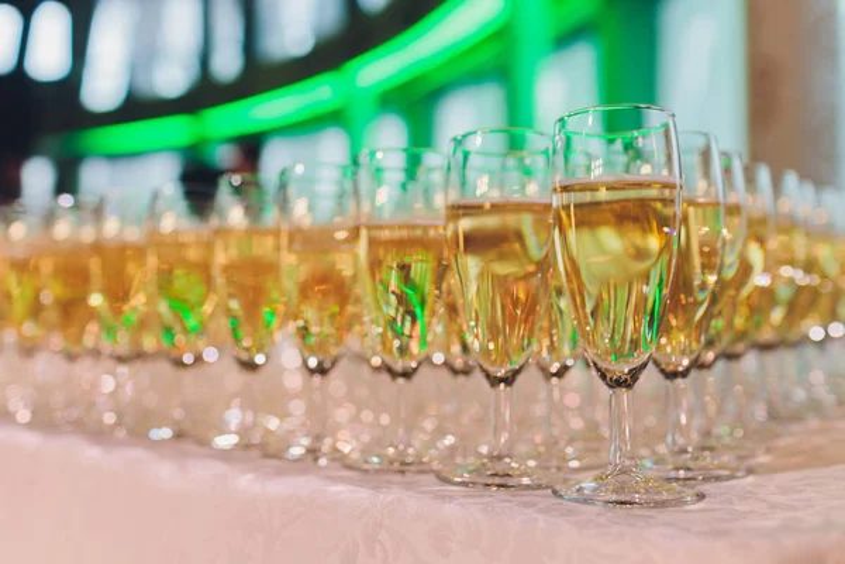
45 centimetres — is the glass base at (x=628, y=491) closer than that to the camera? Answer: No.
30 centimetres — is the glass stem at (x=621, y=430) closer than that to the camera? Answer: No.
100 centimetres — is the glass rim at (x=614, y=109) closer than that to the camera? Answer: Yes.
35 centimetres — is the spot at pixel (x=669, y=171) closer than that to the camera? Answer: No.
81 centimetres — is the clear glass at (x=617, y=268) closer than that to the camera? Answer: Yes.
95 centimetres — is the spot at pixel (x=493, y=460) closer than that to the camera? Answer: Yes.
